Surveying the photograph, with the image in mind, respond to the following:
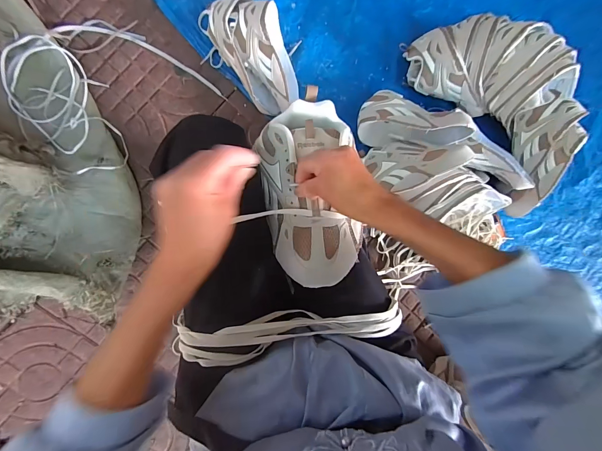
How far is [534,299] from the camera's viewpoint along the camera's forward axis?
26.7 cm

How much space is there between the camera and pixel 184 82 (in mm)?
711

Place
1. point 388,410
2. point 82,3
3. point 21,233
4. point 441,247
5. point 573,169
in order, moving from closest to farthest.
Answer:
point 441,247 < point 388,410 < point 21,233 < point 82,3 < point 573,169

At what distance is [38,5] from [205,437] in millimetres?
934

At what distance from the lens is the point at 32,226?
61.9cm

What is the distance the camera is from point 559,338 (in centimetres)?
26.1

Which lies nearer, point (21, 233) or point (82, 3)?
point (21, 233)

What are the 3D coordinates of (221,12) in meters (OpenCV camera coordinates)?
(-0.158, -0.423, 0.597)

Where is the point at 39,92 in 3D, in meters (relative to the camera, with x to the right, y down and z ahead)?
(-0.576, -0.293, 0.646)

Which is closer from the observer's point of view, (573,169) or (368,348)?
(368,348)

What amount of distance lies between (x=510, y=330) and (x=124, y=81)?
0.85m

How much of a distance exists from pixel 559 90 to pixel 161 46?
0.89 metres

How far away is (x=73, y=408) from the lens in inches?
8.62

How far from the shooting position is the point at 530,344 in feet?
0.93

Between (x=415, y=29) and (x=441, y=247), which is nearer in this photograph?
(x=441, y=247)

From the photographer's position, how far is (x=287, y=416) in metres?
0.32

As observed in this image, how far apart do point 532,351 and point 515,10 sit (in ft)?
3.12

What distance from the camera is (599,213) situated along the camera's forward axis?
84.6 cm

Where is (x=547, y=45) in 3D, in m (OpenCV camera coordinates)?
(0.490, -0.361, 0.627)

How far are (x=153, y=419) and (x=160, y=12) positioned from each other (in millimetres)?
824

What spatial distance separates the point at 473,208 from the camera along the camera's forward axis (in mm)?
784

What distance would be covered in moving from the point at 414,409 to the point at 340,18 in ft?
2.75

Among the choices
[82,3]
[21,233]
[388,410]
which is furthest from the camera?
[82,3]
